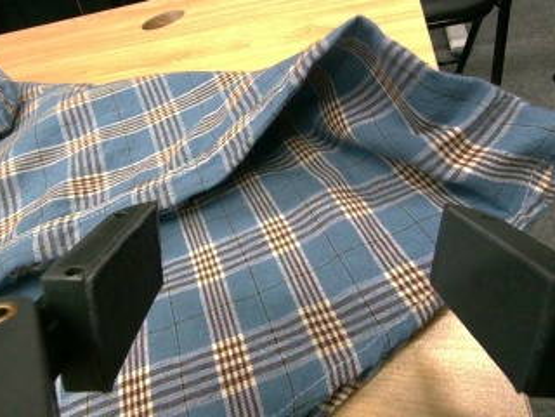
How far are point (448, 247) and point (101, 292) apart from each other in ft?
0.262

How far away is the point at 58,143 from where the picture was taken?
223mm

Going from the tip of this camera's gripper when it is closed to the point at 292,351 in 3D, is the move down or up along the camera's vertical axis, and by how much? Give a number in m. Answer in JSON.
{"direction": "down", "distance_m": 0.044}

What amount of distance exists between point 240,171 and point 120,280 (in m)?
0.130

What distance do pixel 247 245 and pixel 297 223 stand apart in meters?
0.025

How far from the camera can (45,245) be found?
17.4cm

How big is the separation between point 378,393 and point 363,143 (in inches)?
4.38

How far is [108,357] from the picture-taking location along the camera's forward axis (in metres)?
0.070

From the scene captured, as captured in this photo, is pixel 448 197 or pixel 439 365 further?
pixel 448 197

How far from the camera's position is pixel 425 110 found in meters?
0.168

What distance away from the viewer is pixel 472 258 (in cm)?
8.7

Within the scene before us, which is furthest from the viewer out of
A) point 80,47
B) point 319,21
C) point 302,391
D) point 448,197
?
point 80,47

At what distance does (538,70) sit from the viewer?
1.298m

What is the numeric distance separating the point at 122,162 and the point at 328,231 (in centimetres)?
13.0

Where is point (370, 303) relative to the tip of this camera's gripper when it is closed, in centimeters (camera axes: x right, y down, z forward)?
(3.1, 2.8, 2.8)

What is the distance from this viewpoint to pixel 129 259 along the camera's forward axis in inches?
3.18

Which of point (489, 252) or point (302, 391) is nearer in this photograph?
point (489, 252)

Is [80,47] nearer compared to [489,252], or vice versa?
[489,252]

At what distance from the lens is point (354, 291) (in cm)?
14.5

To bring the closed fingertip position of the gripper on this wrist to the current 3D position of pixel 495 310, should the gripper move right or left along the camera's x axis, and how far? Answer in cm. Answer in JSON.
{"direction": "right", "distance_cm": 4.1}

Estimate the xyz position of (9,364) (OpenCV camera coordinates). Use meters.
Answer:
(-0.036, 0.021, 0.049)

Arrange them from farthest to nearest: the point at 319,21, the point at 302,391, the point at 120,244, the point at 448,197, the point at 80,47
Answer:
the point at 80,47 → the point at 319,21 → the point at 448,197 → the point at 302,391 → the point at 120,244

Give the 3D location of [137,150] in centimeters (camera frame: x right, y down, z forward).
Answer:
(-8.3, -3.5, 22.0)

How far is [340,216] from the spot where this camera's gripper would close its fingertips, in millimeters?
60

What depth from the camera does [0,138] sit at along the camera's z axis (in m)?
0.246

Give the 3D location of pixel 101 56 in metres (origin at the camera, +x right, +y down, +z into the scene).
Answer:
(-0.176, -0.152, 0.367)

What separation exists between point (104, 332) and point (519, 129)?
167mm
